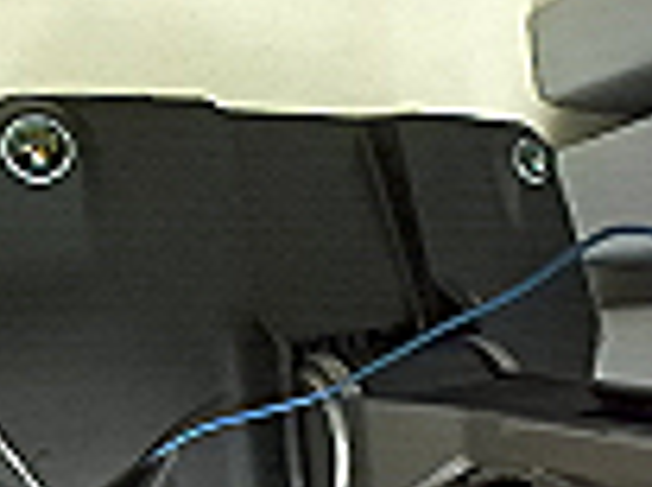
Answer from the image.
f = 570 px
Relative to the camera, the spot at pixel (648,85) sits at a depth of 106 centimetres.
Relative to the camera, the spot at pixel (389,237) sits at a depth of 62 centimetres.
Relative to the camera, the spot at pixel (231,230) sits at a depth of 49 centimetres.
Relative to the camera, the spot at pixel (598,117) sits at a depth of 123 centimetres.
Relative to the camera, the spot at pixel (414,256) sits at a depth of 60 centimetres.
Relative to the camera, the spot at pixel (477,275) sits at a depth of 62 centimetres.
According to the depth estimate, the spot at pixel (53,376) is 40 centimetres from the camera.
